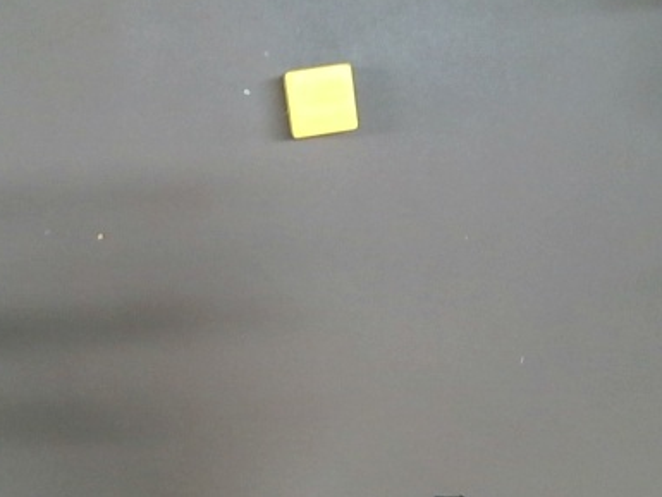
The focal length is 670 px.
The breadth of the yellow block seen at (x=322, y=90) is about 5.2 cm.
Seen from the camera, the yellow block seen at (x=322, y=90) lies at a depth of 49.9 cm.
